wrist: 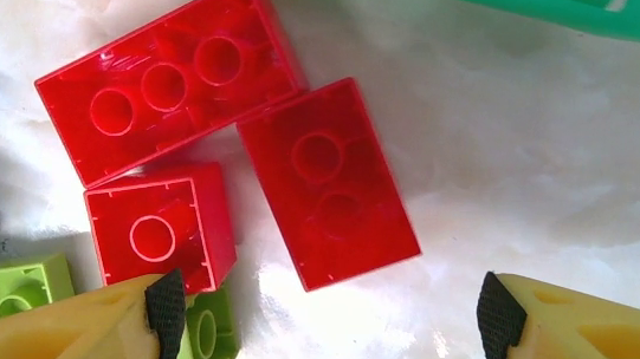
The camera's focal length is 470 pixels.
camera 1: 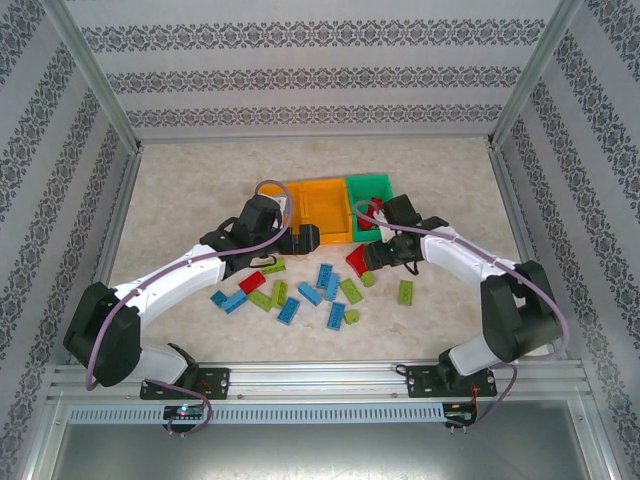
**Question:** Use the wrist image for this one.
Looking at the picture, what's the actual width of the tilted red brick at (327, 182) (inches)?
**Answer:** 1.2 inches

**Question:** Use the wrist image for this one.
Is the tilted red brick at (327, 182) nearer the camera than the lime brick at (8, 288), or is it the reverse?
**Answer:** The tilted red brick

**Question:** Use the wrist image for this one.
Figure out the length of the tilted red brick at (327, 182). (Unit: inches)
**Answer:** 1.8 inches

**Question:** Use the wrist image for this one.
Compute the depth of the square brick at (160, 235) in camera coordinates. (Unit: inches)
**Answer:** 5.0 inches

